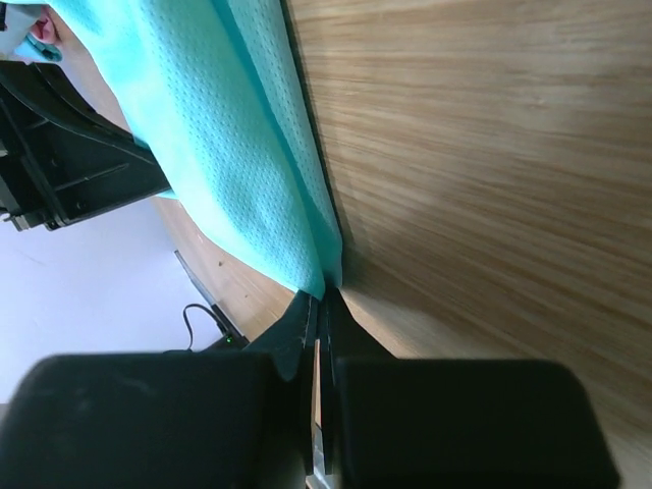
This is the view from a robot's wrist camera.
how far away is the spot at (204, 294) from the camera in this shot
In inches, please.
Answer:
32.5
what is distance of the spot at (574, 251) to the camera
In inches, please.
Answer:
2.4
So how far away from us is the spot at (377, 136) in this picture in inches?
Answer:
3.4
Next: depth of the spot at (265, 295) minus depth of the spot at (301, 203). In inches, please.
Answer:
6.8
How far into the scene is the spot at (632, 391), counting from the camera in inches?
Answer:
2.7
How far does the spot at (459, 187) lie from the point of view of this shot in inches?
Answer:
2.9
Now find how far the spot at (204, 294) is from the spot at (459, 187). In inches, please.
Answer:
31.9
